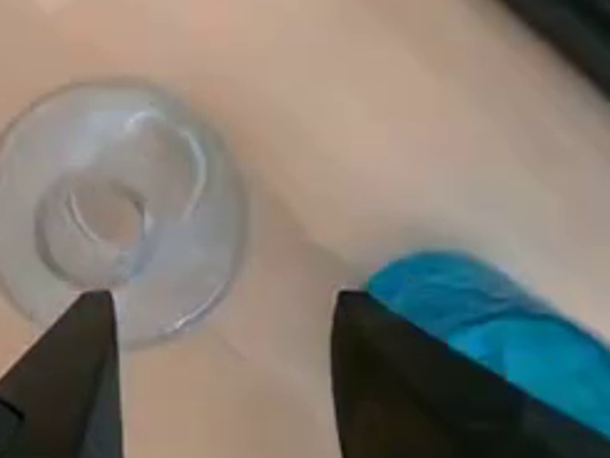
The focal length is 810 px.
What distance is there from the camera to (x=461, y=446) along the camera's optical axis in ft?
0.225

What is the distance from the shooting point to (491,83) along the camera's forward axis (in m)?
0.286

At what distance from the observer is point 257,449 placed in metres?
0.303

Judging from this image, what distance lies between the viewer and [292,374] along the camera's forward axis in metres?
0.299

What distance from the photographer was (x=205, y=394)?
298mm

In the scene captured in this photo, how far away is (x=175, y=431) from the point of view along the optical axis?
0.300m

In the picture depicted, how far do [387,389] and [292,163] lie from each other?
0.205m

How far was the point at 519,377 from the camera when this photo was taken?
8.55 inches

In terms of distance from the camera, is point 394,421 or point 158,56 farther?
point 158,56

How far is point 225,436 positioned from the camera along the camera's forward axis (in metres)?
0.302

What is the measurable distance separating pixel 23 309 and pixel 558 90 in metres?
0.201

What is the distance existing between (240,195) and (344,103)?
1.87 inches

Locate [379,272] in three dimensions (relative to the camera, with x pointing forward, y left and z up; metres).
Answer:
(0.292, -0.024, -0.015)

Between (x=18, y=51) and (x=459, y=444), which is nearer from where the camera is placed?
(x=459, y=444)

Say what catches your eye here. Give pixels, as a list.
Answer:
- clear vase (113, 212)

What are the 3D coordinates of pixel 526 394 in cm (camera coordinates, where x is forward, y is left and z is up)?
(7.8, -1.9, -1.5)

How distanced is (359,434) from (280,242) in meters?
0.196
